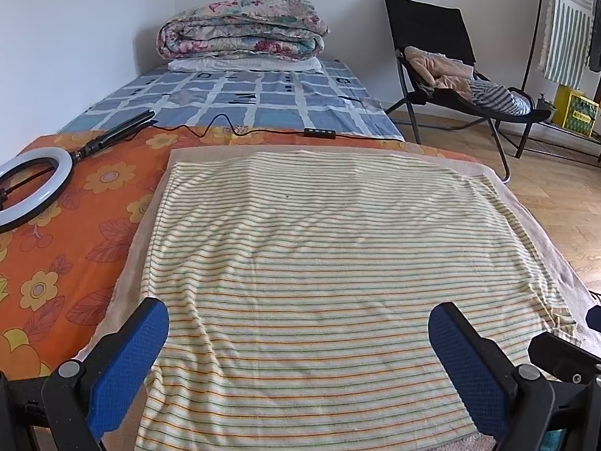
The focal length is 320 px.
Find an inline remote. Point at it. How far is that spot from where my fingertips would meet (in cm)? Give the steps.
Where the fingertips would meet: at (295, 295), depth ≈ 13.1 cm
Inline remote: at (319, 132), depth ≈ 65.1 cm
Forward = object depth - fingertip depth = 65.1 - 13.1 = 52.0 cm
Right of the fingertips ≈ 5.1 cm
Down from the fingertips ≈ -20.1 cm
Total distance = sqrt(forward^2 + right^2 + down^2) = sqrt(52.0^2 + 5.1^2 + (-20.1)^2) = 56.0 cm
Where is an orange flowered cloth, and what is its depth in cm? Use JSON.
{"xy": [30, 269], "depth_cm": 30.8}
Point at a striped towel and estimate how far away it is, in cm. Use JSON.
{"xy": [335, 280], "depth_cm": 33.5}
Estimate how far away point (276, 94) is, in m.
0.95
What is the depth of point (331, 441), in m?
0.20
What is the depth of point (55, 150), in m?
0.50
